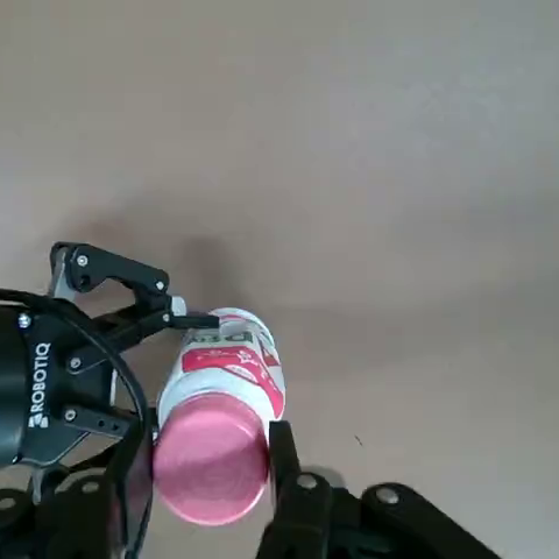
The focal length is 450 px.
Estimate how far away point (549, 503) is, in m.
0.355
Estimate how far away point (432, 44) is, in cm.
31.7
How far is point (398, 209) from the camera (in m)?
0.331
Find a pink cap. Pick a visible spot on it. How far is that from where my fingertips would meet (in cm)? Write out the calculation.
Where the fingertips would meet: pixel (213, 439), depth ≈ 15.6 cm
Pink cap: pixel (211, 448), depth ≈ 14.8 cm
Ahead = object depth - fingertip depth = 14.8 - 15.6 = -0.8 cm
Right of the fingertips ≈ 0.0 cm
Down from the fingertips ≈ 0.0 cm
Distance = √(ahead² + right² + down²) = √((-0.8)² + 0.0² + 0.0²) = 0.8 cm
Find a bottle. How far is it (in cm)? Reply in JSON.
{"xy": [221, 396], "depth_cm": 15.9}
